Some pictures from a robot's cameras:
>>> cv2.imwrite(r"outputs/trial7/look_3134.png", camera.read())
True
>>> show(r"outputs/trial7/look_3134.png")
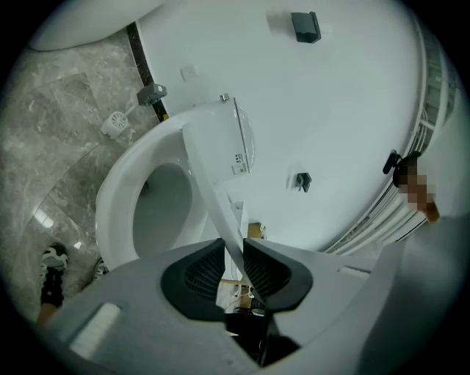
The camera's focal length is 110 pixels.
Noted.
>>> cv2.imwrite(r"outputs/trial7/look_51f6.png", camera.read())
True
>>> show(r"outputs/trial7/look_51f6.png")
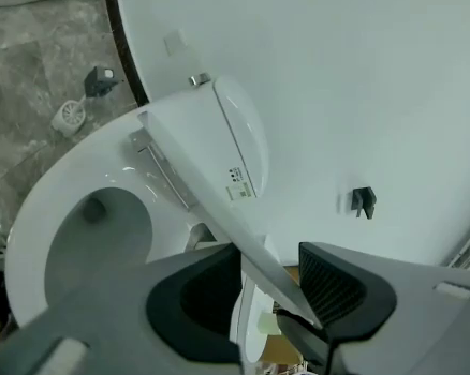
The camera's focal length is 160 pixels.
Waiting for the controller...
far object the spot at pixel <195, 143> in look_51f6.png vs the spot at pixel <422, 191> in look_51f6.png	The spot at pixel <422, 191> in look_51f6.png
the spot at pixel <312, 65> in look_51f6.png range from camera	0.452 m
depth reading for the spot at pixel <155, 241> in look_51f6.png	0.411 m
